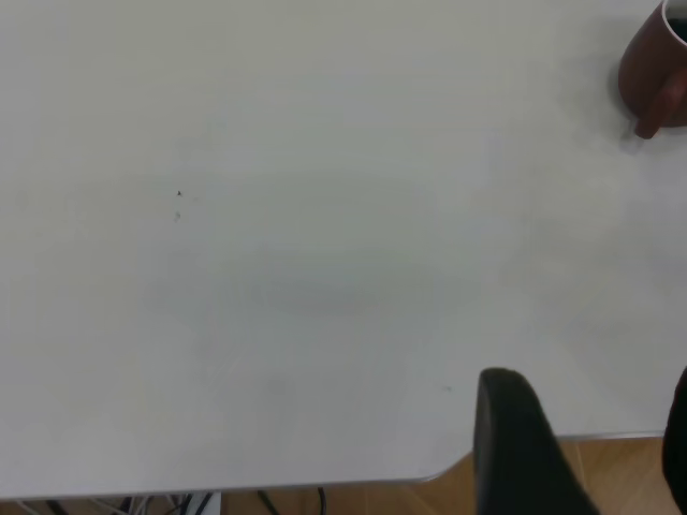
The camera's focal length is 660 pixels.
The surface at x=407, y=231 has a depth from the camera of 53 cm.
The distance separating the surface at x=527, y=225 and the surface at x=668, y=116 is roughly 14 cm.
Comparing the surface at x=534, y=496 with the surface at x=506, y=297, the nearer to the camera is the surface at x=534, y=496.
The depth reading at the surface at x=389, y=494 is 136 cm.
